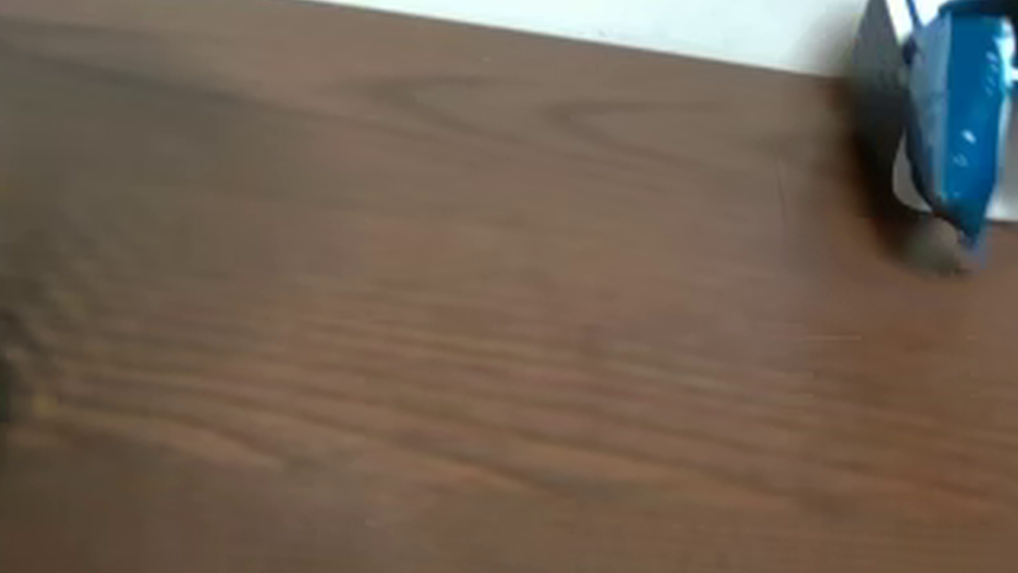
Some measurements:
Operator: How much is the width of the blue packet (centimeters)? Format: JSON
Robot: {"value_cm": 3.9}
Operator: From this vantage point, how far off is the blue packet (centimeters)? Format: JSON
Robot: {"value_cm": 41.9}
Operator: Give an estimate of the overall length of the blue packet. Measure in centimeters. Format: JSON
Robot: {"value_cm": 9.0}
